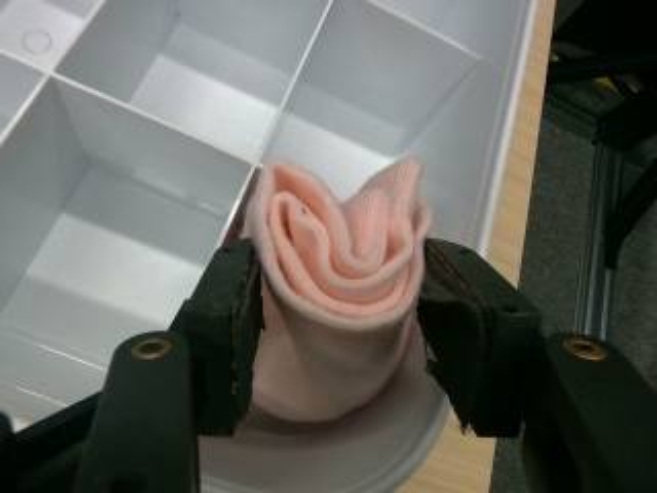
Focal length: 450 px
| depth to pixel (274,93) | 8.0 inches. |
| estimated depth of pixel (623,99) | 47.2 inches. |
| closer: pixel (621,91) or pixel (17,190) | Pixel (17,190). |
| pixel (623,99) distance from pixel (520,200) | 48.5 inches. |
